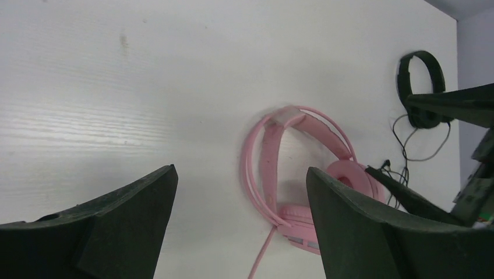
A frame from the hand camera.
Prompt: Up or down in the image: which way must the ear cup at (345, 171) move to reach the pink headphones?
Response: Down

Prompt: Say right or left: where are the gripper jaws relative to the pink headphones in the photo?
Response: Left

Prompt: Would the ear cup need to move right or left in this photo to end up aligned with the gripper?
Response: Left

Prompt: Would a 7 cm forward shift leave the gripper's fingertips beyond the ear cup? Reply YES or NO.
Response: NO

